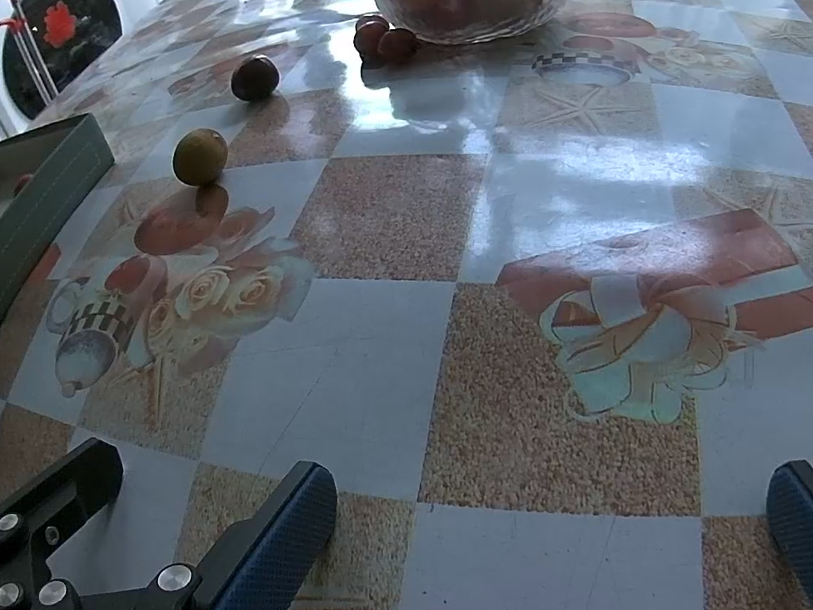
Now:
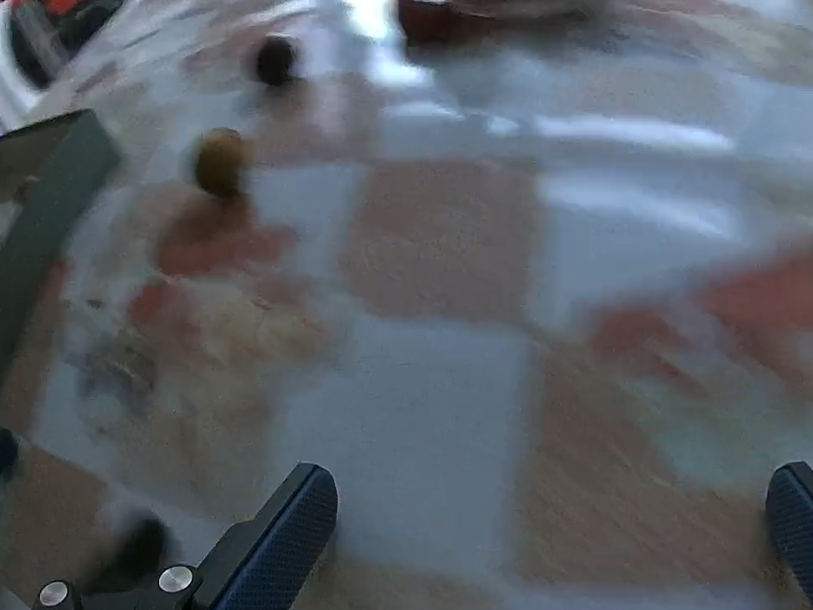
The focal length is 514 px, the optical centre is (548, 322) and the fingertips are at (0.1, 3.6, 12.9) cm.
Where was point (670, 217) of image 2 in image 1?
[601, 200]
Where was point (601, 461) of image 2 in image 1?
[519, 395]
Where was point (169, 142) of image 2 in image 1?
[155, 150]
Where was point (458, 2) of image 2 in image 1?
[419, 31]
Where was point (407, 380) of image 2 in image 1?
[350, 329]
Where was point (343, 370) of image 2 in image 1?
[294, 323]
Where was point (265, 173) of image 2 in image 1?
[240, 170]
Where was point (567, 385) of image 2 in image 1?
[494, 333]
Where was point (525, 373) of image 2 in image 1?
[456, 324]
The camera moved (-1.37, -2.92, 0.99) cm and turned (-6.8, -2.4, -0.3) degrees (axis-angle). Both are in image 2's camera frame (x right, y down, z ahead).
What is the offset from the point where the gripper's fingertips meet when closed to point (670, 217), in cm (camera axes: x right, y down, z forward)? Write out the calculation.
Match in image 1: (601, 200)
Lens distortion: small
Without the rotation = (601, 200) rotated by (6.8, 2.4, 0.3) degrees = (626, 133)
Parallax in y = 133 - 217 = -84 px
Pixels from centre = 133 - 322 = -189 px
Depth = (focal length * move down - pixels from centre * move ahead) / parallax = (514 * (-2.92) - (-189) * 0.99) / (-84) = (-1500.88 - (-187.11)) / (-84) = -1313.77 / (-84) = 15.6 cm
Right of the camera = (x - centre x) * depth / focal length = (670 - 548) * 15.6 / 514 = 3.7 cm
Down from the camera = (y - centre y) * depth / focal length = (217 - 322) * 15.6 / 514 = -3.2 cm
Offset = (right, down, depth) - fingertips = (3.7, -3.2, 15.6) - (0.1, 3.6, 12.9) = (3.6, -6.8, 2.7) cm
Between the fingers? no
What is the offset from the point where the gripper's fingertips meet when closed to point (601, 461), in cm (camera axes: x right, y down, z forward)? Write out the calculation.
Match in image 1: (519, 395)
Lens distortion: small
Without the rotation = (519, 395) rotated by (6.8, 2.4, 0.3) degrees = (541, 333)
Parallax in y = 333 - 461 = -128 px
Pixels from centre = 333 - 322 = 11 px
Depth = (focal length * move down - pixels from centre * move ahead) / parallax = (514 * (-2.92) - 11 * 0.99) / (-128) = (-1500.88 - 10.89) / (-128) = -1511.77 / (-128) = 11.8 cm
Right of the camera = (x - centre x) * depth / focal length = (601 - 548) * 11.8 / 514 = 1.2 cm
Down from the camera = (y - centre y) * depth / focal length = (461 - 322) * 11.8 / 514 = 3.2 cm
Offset = (right, down, depth) - fingertips = (1.2, 3.2, 11.8) - (0.1, 3.6, 12.9) = (1.1, -0.4, -1.1) cm
Between the fingers? yes
